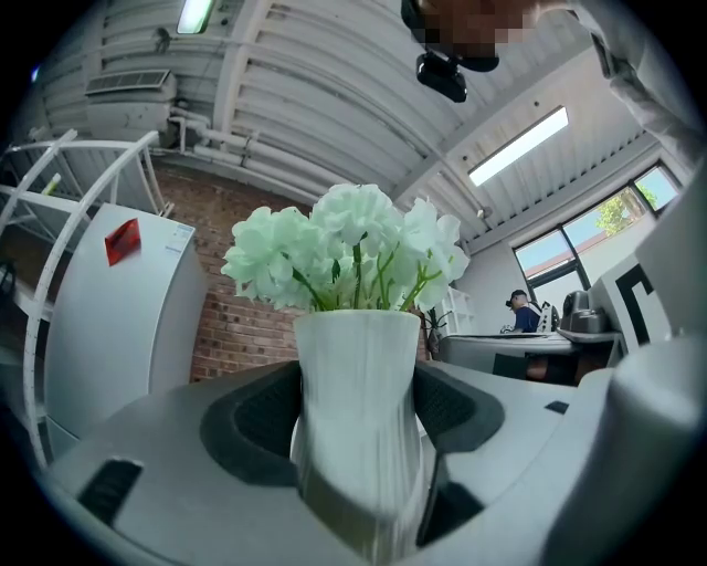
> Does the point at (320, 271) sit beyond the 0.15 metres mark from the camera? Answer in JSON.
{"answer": false}
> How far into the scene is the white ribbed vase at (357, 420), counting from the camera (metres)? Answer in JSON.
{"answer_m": 0.056}
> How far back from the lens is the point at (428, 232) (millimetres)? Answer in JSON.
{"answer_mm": 77}
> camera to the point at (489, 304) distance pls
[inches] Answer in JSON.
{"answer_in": 82.0}
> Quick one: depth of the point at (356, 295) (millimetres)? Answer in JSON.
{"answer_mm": 76}
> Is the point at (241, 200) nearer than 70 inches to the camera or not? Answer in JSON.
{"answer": true}
